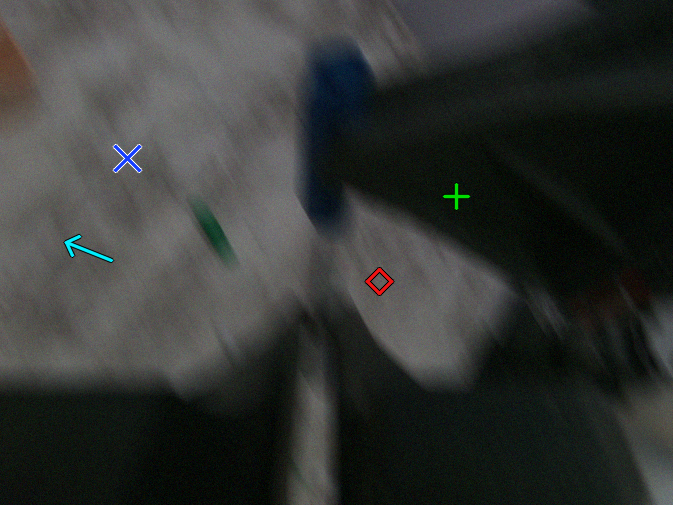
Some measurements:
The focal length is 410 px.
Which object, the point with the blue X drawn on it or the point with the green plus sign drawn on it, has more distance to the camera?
point with the blue X drawn on it
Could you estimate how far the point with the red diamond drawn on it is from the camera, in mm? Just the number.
405
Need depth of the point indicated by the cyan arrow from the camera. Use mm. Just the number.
267
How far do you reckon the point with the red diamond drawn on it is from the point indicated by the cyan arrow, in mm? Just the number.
259
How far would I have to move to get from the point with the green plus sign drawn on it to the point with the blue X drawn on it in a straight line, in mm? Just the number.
283
